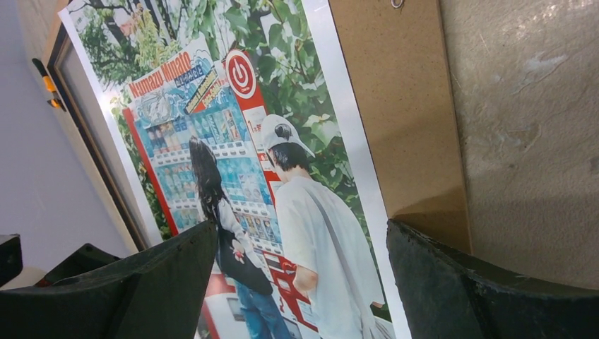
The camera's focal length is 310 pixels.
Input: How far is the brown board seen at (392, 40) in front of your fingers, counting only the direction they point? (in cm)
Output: 2.9 cm
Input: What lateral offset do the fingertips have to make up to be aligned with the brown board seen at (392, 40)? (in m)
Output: 0.034 m to the right
